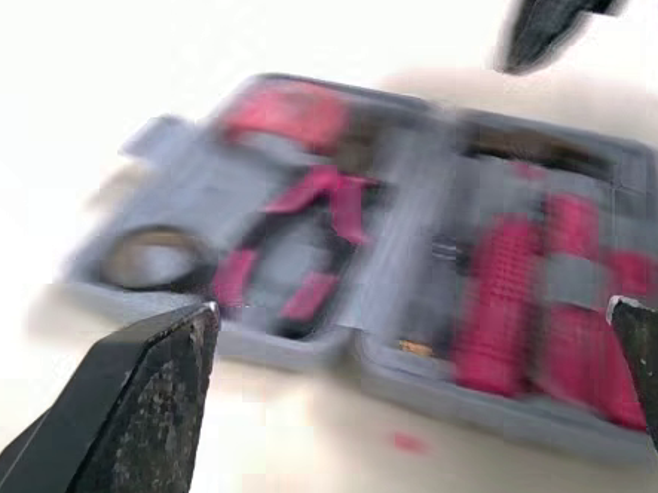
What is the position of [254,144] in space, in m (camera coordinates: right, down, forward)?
(-0.039, -0.053, 0.312)

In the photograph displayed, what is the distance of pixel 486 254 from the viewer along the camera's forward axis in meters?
0.253

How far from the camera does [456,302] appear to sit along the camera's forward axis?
235 millimetres

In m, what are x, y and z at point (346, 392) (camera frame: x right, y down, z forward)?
(0.007, 0.054, 0.214)

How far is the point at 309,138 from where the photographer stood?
31.3cm

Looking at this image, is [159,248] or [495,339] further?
[159,248]

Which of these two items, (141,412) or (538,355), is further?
(538,355)

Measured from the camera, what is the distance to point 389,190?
279 mm

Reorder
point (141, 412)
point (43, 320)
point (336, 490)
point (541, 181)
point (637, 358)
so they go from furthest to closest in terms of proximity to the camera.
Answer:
point (541, 181) → point (43, 320) → point (336, 490) → point (637, 358) → point (141, 412)

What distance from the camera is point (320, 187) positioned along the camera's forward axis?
11.04 inches

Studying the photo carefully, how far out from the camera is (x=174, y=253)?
25.1 cm

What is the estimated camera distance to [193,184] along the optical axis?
11.49 inches

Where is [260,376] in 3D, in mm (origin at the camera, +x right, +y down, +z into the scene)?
(-25, 49, 219)

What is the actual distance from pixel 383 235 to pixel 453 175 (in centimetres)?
6.7

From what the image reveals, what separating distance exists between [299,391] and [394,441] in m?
0.039

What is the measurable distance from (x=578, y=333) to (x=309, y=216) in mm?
125

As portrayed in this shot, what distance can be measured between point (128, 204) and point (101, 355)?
0.686 ft

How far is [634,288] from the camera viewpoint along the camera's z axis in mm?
234

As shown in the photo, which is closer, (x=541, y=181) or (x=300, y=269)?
(x=300, y=269)

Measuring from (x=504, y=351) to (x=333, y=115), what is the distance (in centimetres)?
17.3

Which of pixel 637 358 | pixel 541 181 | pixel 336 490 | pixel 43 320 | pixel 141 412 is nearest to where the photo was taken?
pixel 141 412

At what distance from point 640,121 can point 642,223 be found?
0.437 ft

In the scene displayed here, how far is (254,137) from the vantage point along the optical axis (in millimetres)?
315
